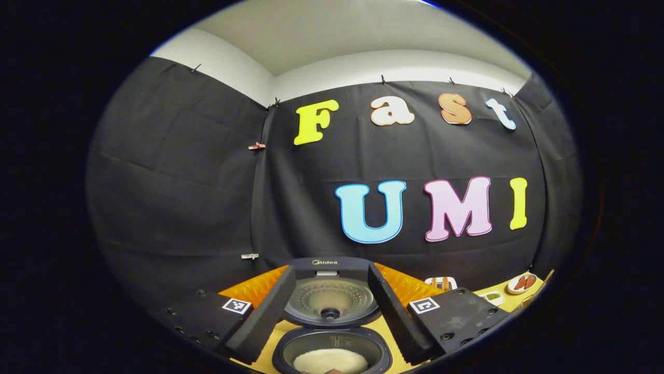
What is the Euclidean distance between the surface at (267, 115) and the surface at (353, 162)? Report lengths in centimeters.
85.2cm

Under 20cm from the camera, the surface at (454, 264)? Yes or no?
No

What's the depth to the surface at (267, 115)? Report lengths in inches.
43.5in

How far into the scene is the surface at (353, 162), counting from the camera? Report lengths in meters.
0.809m

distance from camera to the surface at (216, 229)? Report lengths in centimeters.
63.0cm

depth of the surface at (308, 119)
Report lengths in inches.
37.6in

